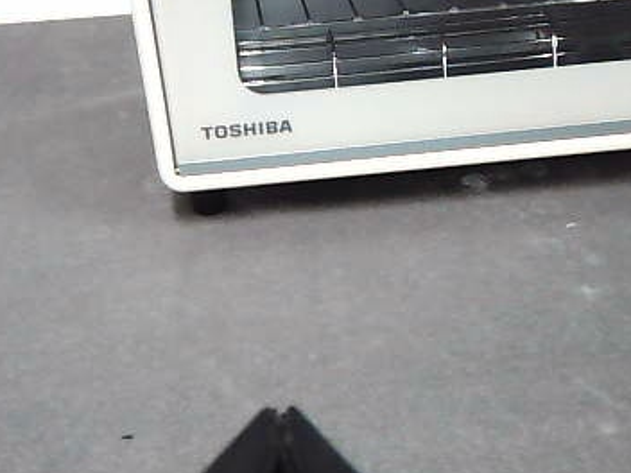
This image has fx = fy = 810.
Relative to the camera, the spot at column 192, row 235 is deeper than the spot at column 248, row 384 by 9.3 cm.
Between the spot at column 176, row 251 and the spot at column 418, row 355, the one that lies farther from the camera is the spot at column 176, row 251.
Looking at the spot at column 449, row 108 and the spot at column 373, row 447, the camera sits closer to the spot at column 373, row 447.
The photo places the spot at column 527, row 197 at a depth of 41.4 cm.
